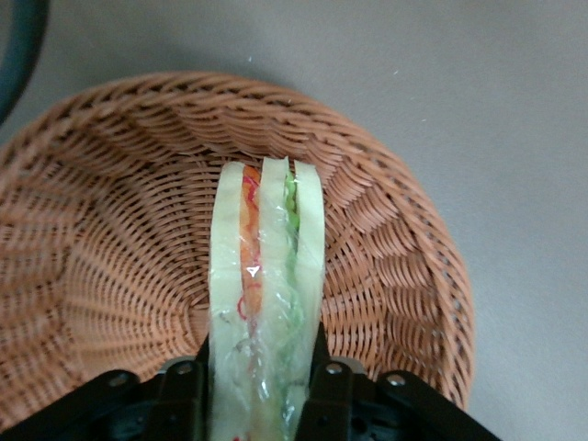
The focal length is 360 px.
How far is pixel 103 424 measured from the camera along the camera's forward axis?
3.90 inches

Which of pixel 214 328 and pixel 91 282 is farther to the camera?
pixel 91 282

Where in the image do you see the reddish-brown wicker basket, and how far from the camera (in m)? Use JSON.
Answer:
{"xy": [102, 239], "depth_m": 0.228}

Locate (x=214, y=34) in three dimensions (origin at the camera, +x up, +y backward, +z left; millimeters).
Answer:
(116, -216, 50)

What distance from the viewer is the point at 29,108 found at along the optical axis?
230 mm

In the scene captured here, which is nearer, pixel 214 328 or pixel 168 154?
pixel 214 328

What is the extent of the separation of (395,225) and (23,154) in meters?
0.196

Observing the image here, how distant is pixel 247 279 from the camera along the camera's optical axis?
130 millimetres

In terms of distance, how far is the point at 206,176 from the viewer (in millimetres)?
216

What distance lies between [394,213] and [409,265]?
0.032m

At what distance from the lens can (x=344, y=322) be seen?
225 millimetres

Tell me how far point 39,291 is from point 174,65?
169 millimetres

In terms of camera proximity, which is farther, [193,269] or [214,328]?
[193,269]

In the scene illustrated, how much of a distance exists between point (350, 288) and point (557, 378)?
16.1 cm

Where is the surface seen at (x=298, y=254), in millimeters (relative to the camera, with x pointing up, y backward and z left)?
(-11, -137, -1)

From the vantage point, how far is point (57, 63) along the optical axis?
22.4 centimetres

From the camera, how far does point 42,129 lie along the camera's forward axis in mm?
179

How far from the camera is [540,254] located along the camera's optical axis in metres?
0.229

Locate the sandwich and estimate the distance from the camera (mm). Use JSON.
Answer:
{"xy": [265, 293], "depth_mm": 129}
